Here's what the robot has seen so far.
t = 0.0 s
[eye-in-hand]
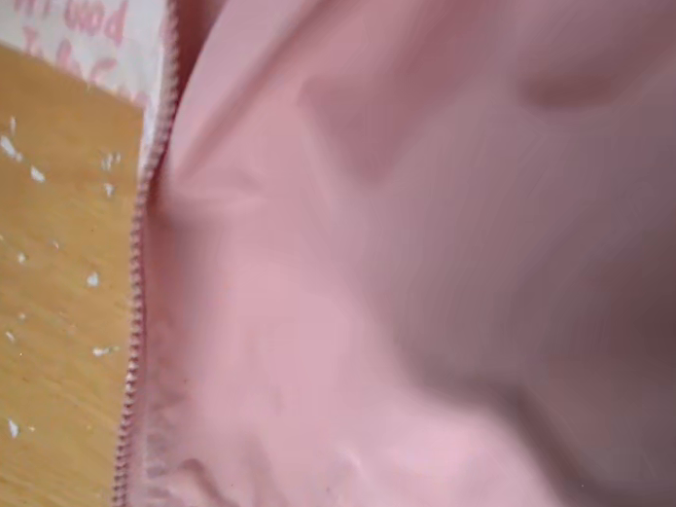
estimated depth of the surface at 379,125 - 16.9 cm.
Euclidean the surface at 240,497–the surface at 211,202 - 8.9 cm.
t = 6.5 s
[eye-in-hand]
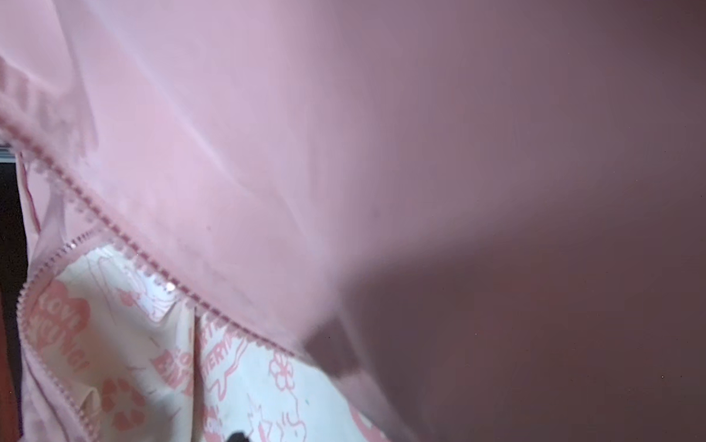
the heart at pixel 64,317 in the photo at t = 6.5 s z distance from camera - 18.1 cm.
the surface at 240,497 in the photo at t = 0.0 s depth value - 20.7 cm.
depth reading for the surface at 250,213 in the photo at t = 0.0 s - 19.9 cm.
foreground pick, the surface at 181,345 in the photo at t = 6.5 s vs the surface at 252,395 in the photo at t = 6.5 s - The surface at 252,395 in the photo at t = 6.5 s.
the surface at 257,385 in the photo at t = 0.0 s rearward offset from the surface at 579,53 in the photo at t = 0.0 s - 5.8 cm.
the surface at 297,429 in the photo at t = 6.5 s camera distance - 13.9 cm.
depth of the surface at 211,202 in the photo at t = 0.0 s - 20.5 cm.
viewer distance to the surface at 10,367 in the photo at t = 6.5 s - 52.6 cm.
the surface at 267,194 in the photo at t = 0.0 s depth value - 19.5 cm.
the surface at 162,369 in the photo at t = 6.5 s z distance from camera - 19.3 cm.
